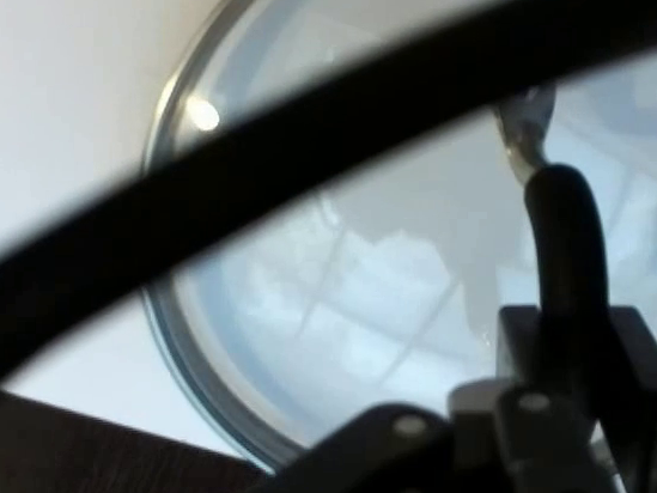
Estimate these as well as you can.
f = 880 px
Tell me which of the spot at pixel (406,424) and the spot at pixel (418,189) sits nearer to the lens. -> the spot at pixel (406,424)
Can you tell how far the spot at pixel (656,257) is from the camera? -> 24.5 cm
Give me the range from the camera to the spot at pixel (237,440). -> 24.3 cm
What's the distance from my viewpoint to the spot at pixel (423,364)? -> 25.2 cm
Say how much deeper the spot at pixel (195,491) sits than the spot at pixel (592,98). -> 87.0 cm
